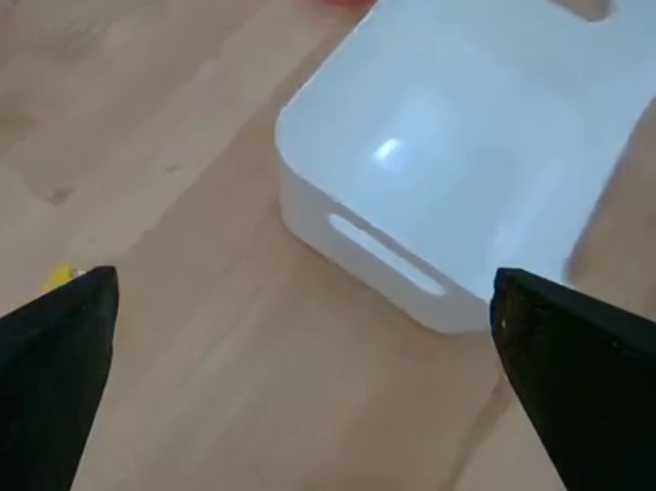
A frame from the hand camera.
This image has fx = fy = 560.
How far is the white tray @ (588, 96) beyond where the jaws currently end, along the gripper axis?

0.232 m

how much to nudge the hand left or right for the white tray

0.192 m to the right

